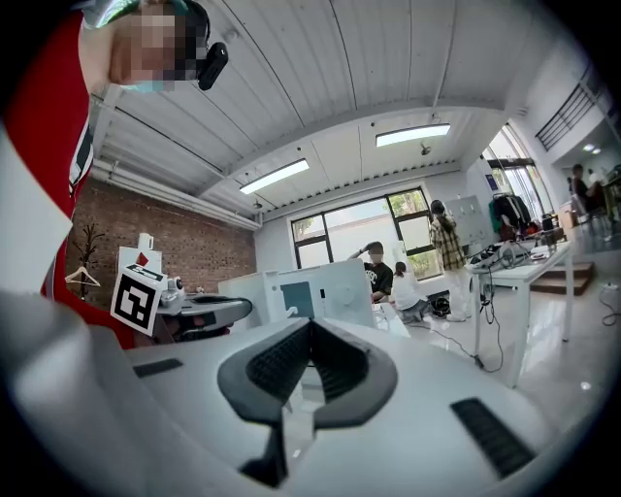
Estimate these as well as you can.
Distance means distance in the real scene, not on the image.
distance from the spot at (x=337, y=181) to the spot at (x=206, y=267) - 3.22m.
the spot at (x=216, y=201) distance from lens - 2.77m.
the spot at (x=282, y=241) depth from viewpoint - 3.77m.
the spot at (x=415, y=201) or the spot at (x=377, y=149) in front - The spot at (x=377, y=149).
Euclidean distance the spot at (x=282, y=241) to the spot at (x=415, y=201) - 3.47m.
the spot at (x=206, y=267) distance from viewpoint - 2.48m.
